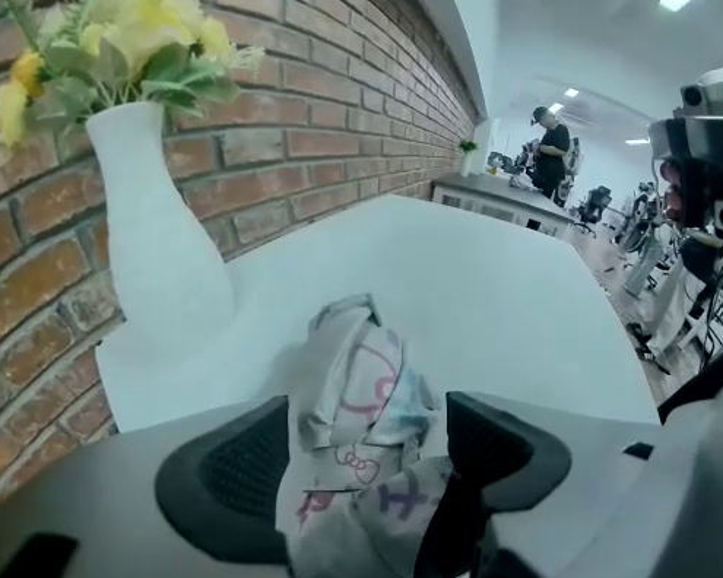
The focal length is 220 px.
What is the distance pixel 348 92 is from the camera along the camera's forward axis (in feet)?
1.242

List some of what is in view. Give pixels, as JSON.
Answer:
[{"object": "umbrella", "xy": [355, 453]}]

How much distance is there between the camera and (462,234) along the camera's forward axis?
433 mm

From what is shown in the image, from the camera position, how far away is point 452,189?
1.089 m

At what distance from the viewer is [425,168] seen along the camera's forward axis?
0.973 metres

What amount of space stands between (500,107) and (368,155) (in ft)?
8.814

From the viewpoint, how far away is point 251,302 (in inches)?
9.25

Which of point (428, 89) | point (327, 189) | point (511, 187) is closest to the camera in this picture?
point (327, 189)

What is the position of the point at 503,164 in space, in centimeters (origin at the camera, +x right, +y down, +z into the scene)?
(262.5, -234.9, 335.5)

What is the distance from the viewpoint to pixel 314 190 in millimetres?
415

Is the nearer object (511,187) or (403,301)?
(403,301)

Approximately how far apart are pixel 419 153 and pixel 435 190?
0.347 m

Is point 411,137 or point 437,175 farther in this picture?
point 437,175

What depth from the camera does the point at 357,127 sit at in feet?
1.468

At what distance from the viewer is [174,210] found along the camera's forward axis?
13.6 centimetres

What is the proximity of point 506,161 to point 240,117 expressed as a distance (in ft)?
15.895

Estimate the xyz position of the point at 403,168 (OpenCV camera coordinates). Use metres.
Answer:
(0.154, -0.445, 0.744)

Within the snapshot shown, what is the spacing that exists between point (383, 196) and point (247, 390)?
0.655 meters
